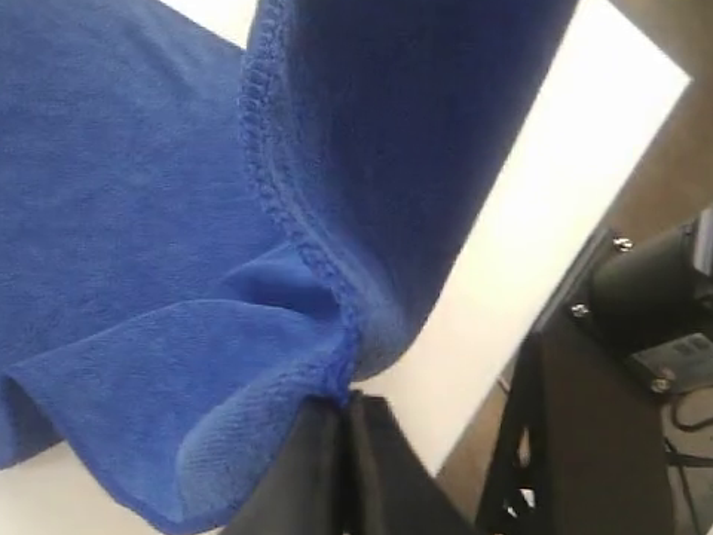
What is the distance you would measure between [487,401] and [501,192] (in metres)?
0.162

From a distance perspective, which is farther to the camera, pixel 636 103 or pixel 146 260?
pixel 636 103

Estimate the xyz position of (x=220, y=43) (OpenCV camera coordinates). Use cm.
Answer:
(-9.4, -15.5, 50.2)

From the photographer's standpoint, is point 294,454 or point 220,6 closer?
point 294,454

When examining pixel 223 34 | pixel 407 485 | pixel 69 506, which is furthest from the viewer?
pixel 223 34

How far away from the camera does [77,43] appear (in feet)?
1.515

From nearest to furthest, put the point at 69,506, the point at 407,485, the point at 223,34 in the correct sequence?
the point at 407,485 → the point at 69,506 → the point at 223,34

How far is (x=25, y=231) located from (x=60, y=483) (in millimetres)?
138

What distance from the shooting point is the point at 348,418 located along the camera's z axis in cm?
10.6

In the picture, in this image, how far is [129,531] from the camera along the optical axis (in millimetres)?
370

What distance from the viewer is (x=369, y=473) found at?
0.090 meters

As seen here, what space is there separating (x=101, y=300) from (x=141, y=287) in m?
0.023

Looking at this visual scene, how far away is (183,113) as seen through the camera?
0.468m

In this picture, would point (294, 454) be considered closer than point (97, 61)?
Yes

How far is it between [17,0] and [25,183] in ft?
0.434

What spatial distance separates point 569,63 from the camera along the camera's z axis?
64.8cm

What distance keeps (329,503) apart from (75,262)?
0.356 meters

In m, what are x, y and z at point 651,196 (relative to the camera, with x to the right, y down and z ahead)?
(0.682, -0.164, 1.725)

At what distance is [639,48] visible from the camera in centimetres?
69.2

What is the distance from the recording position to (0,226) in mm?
399

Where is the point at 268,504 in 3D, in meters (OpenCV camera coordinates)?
(-0.010, 0.027, 0.083)

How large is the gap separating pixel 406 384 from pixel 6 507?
230 mm

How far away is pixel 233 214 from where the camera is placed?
17.63 inches
